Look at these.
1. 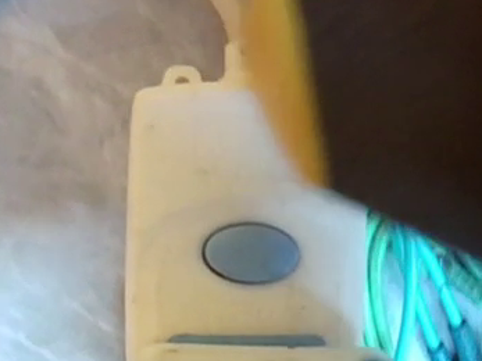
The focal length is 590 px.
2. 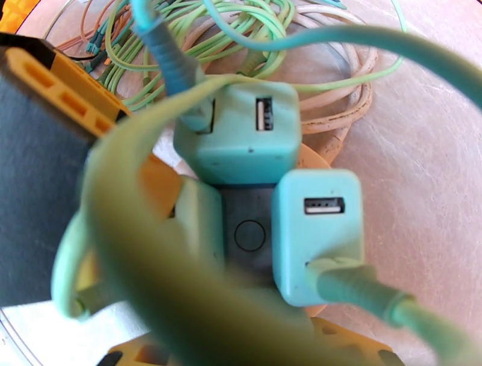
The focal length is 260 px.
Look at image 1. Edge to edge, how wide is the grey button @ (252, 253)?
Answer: 1.2 centimetres
